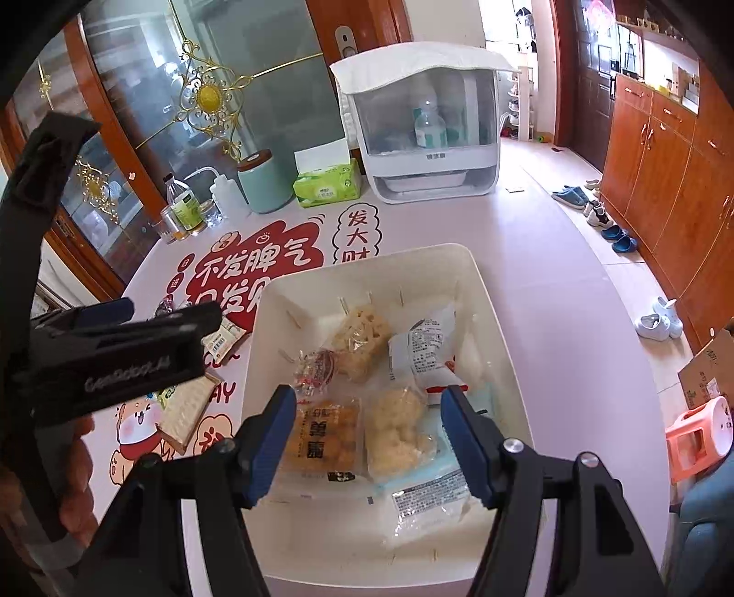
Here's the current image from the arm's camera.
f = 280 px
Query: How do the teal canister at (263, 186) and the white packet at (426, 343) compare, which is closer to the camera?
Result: The white packet.
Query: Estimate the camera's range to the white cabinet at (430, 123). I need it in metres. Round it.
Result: 0.38 m.
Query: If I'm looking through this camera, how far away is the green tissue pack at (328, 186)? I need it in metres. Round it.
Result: 0.53 m.
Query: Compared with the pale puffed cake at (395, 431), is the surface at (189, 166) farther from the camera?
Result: Yes.
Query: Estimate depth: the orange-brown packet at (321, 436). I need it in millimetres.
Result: 239 mm.
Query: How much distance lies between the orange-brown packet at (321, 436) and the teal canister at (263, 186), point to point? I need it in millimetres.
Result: 543 mm.
